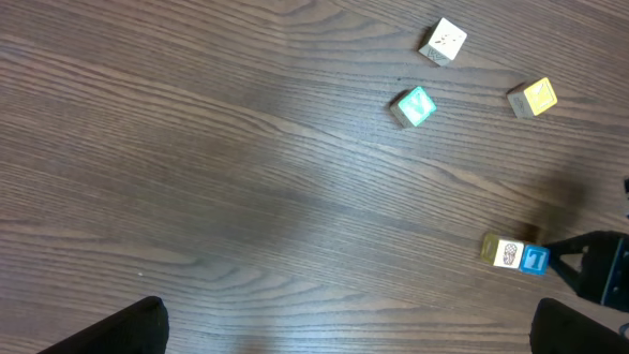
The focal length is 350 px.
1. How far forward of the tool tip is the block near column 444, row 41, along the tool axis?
Approx. 0.297 meters
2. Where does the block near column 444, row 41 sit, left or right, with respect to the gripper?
Right
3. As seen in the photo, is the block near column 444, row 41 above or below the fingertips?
Above
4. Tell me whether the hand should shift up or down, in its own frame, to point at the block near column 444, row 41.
Up
